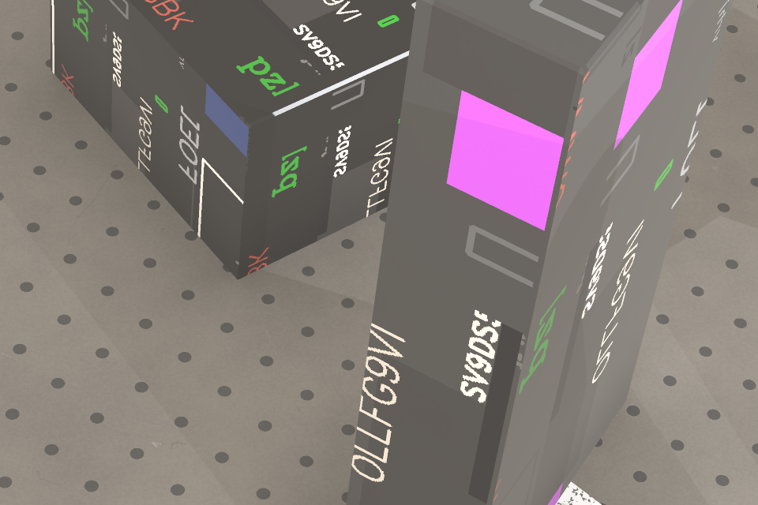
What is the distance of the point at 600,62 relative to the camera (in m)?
0.460

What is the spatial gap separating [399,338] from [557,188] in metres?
0.072

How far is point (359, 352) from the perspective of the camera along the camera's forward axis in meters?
0.655

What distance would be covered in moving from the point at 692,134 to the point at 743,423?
0.112 m

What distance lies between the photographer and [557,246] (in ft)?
1.630

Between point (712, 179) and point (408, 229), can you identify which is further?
point (712, 179)

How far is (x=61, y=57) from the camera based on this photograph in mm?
705

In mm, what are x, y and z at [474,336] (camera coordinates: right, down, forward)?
(20, 18, 519)

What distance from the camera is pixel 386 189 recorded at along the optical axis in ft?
2.245

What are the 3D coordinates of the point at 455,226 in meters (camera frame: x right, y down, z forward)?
(0.016, -0.005, 0.499)

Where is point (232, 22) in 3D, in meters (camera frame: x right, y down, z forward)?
(-0.039, -0.061, 0.648)

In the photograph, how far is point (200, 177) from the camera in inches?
25.97

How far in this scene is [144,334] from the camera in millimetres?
652

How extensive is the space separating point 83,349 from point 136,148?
0.069m

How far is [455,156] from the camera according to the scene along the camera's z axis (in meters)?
0.486

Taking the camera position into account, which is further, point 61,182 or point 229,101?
point 61,182

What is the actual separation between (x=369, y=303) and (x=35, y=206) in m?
0.098

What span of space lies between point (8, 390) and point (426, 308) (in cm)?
15.8

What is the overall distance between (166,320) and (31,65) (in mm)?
105

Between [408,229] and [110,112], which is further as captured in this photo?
[110,112]

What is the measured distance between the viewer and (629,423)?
64.8 cm

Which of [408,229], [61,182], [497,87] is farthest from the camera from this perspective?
[61,182]

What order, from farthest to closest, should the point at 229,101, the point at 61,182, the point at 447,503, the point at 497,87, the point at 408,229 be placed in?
the point at 61,182, the point at 229,101, the point at 447,503, the point at 408,229, the point at 497,87
